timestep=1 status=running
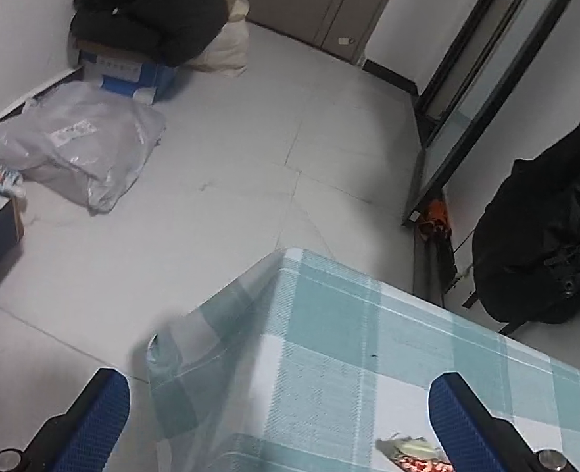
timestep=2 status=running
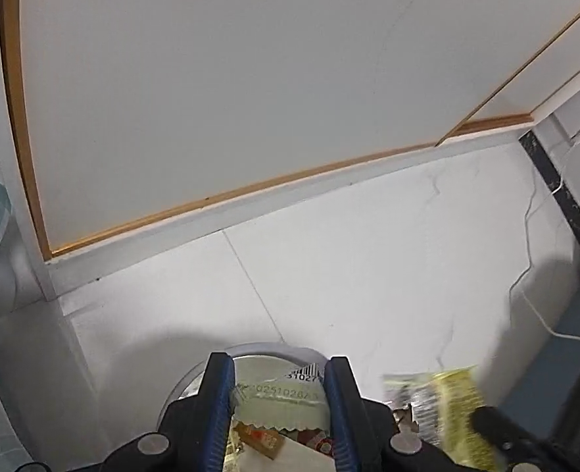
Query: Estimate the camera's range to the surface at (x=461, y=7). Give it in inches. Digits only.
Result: 14.2
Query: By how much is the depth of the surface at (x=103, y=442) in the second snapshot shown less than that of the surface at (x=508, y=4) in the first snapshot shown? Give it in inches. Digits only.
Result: 34.8
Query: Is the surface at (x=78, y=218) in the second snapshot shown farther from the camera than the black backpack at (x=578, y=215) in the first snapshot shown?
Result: nope
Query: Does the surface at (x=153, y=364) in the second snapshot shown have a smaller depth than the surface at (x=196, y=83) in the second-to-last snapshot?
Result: yep
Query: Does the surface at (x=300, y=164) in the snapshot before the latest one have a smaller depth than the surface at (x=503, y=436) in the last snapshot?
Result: nope
